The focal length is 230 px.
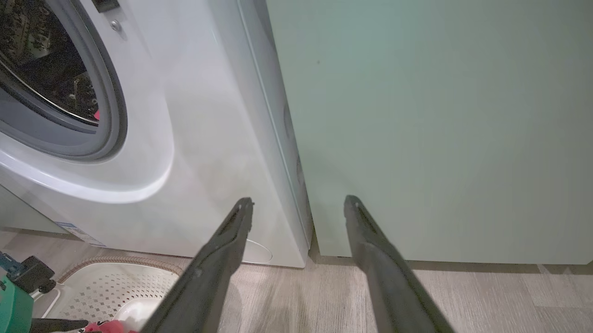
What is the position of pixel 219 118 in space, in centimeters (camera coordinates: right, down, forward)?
(-7.6, -5.0, 22.2)

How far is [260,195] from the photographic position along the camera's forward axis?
0.301m

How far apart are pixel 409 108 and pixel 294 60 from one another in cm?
10.5

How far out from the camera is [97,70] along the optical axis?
0.225 m

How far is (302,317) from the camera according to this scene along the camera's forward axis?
0.414 meters

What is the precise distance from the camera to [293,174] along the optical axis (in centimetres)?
31.3

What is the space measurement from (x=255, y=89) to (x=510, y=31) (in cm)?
19.7

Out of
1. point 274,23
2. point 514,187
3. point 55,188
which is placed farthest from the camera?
point 55,188

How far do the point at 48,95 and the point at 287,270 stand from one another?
56.5 centimetres

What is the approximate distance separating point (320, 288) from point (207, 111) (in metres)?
0.395

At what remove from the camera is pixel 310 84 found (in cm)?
19.1

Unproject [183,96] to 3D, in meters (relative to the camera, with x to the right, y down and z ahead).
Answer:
(-0.106, -0.068, 0.210)

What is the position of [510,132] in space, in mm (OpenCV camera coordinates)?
(189, -32, 194)

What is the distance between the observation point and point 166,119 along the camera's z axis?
0.829ft

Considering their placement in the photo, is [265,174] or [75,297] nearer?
[265,174]

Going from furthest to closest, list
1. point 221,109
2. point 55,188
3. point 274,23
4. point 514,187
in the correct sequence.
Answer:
point 55,188
point 514,187
point 221,109
point 274,23

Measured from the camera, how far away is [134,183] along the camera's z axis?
1.200ft

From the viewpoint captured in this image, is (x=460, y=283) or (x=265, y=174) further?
(x=460, y=283)

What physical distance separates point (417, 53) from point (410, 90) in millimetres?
28

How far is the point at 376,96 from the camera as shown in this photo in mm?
189

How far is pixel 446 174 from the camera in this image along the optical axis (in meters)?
0.238

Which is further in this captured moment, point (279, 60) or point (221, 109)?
point (221, 109)

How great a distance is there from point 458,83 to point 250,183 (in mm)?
232
